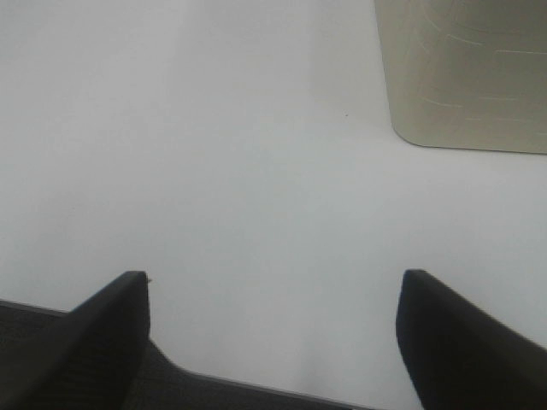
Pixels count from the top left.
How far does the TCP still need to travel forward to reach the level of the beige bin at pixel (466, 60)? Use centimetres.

That'd be 22.5 cm.

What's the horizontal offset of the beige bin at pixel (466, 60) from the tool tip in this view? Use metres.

For the beige bin at pixel (466, 60): 0.145 m right.

